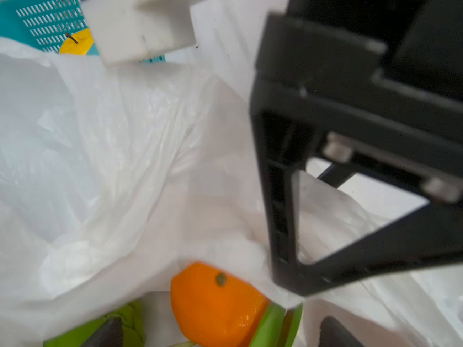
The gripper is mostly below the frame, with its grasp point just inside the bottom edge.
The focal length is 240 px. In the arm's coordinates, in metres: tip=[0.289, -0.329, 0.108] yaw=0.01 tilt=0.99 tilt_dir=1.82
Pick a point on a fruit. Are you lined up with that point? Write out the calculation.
Fruit: at (218, 305)
Going straight down, the gripper lands at: (248, 333)
Offset right in the picture ≈ -0.018 m
Offset up in the picture ≈ 0.014 m
Picture right, in the arm's axes = (cos(yaw), sin(yaw)) = (cos(0.01), sin(0.01)) = (1.000, 0.010)
Picture up, in the arm's axes = (-sin(yaw), cos(yaw)) = (-0.010, 1.000)
Move = offset right · picture right + offset up · picture up = -0.018 · (1.000, 0.010) + 0.014 · (-0.010, 1.000) = (-0.018, 0.014) m
Goal = tip + move = (0.289, -0.329) + (-0.018, 0.014) = (0.271, -0.315) m
Length of the move = √((-0.018)² + 0.014²) = 0.023 m
Lined up (within 0.02 m)? 0.023 ≥ 0.02, so no
